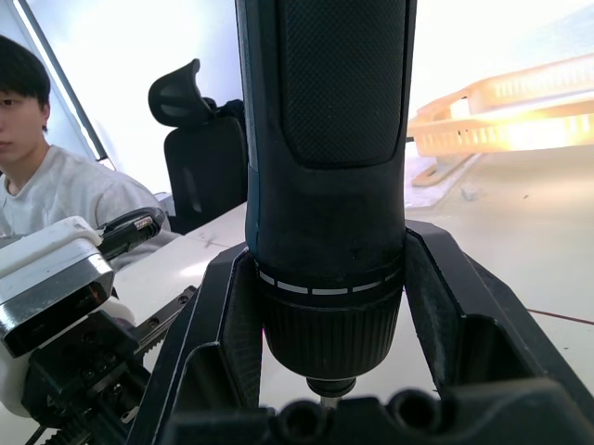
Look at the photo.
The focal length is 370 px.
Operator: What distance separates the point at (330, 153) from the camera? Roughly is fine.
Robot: 7 centimeters
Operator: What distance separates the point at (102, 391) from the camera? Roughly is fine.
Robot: 14 centimeters
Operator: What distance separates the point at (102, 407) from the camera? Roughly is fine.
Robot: 14 centimeters
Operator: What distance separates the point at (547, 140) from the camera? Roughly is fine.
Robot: 35 centimeters
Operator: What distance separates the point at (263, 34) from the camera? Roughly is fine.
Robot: 6 centimeters
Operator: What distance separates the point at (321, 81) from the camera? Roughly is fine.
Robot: 6 centimeters
